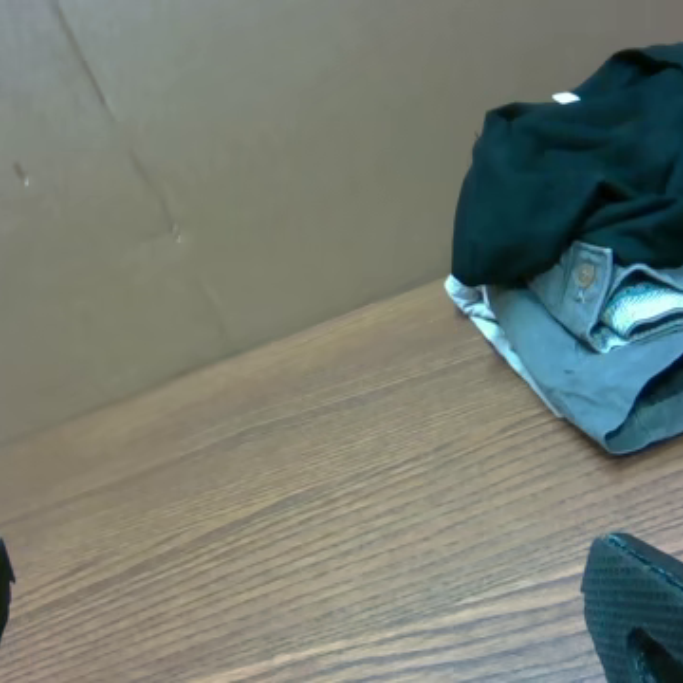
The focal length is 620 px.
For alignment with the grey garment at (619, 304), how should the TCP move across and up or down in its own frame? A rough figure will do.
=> right by 18 cm and down by 5 cm
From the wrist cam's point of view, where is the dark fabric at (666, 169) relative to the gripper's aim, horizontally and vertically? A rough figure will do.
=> right by 22 cm and up by 1 cm
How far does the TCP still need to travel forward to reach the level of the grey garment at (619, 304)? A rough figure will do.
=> 25 cm
